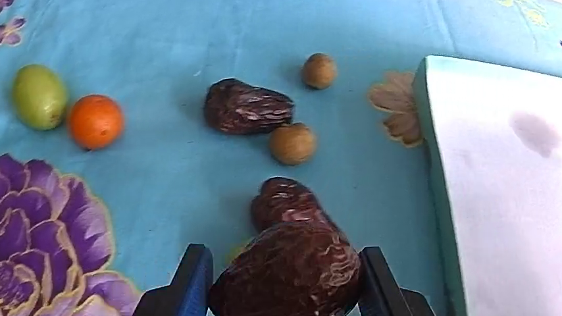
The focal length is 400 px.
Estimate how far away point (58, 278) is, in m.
0.182
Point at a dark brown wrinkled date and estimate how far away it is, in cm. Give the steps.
Position in the image: (237, 108)
Opposite edges: (205, 98), (287, 123)
Apparent span = sqrt((287 - 205)^2 + (123 - 98)^2) = 86 px
True span ≈ 5.1 cm
Distance from the camera = focal length * true span / apparent span = 400 * 5.1 / 86 = 23.7 cm
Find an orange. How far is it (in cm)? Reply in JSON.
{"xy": [95, 120], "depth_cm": 21.8}
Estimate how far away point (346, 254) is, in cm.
10.7
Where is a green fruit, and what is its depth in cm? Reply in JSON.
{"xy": [40, 93], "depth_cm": 22.1}
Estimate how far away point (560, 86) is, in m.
0.271
